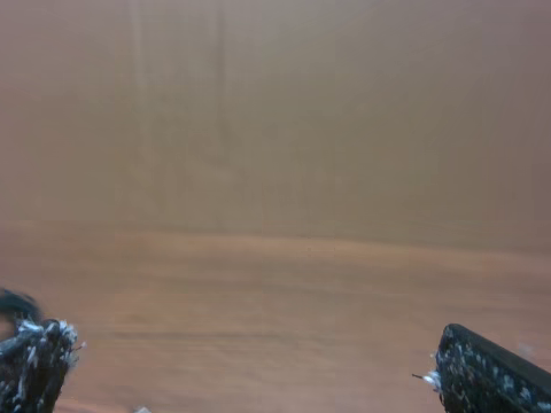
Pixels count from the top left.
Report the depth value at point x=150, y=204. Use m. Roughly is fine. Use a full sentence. The distance from the camera to point x=150, y=204 is 0.66 meters.
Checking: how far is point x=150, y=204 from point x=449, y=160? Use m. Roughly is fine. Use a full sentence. The real-world distance between point x=150, y=204 and point x=449, y=160 is approximately 0.50 meters.
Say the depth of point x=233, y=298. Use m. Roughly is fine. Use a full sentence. The camera depth at point x=233, y=298 is 0.47 meters.
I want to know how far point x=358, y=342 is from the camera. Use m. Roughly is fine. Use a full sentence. From the lens, point x=358, y=342 is about 0.40 meters away.
